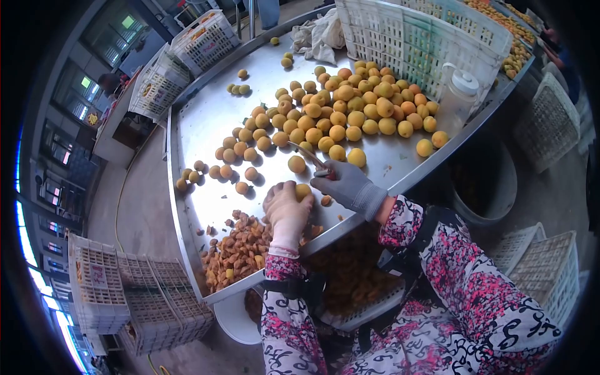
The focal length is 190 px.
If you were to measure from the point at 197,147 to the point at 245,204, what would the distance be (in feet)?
1.19

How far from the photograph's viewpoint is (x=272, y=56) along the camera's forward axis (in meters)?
0.72

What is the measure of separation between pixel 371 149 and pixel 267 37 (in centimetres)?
88.5

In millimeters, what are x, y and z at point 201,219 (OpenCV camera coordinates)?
(-348, 99, 539)

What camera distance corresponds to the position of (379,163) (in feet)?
1.44

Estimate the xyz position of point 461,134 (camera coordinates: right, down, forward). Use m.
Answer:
(0.373, -0.134, 0.348)

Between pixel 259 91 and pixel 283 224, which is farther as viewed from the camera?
pixel 259 91

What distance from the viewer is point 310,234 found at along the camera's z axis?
0.42 meters

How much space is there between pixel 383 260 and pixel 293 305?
16.7 centimetres

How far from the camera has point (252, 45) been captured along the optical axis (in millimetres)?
794

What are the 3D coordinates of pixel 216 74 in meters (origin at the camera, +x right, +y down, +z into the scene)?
(-0.501, -0.609, 0.800)

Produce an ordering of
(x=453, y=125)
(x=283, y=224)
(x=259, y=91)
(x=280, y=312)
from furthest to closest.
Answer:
(x=259, y=91) → (x=453, y=125) → (x=283, y=224) → (x=280, y=312)

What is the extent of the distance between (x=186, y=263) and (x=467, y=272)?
64.9cm

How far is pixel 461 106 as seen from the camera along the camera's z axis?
31.2 cm

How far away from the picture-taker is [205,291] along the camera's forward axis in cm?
43.1

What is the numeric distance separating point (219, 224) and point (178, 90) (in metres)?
0.87

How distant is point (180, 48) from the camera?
0.59 meters

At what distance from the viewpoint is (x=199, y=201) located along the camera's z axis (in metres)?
0.57

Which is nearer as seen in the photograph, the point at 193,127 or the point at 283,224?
the point at 283,224

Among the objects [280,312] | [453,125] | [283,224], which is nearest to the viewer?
[280,312]

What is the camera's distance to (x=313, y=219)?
18.20 inches

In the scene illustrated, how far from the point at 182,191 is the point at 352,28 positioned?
0.80 meters
